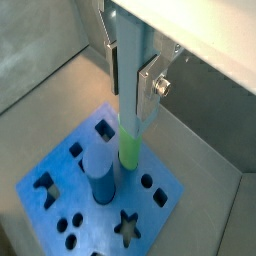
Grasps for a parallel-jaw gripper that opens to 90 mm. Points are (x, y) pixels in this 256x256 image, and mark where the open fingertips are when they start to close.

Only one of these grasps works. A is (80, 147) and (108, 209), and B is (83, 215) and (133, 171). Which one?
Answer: A

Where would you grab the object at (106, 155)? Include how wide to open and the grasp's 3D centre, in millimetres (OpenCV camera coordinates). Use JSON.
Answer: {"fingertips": [[79, 180], [119, 162]], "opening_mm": 62, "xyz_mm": [-37, 49, 234]}

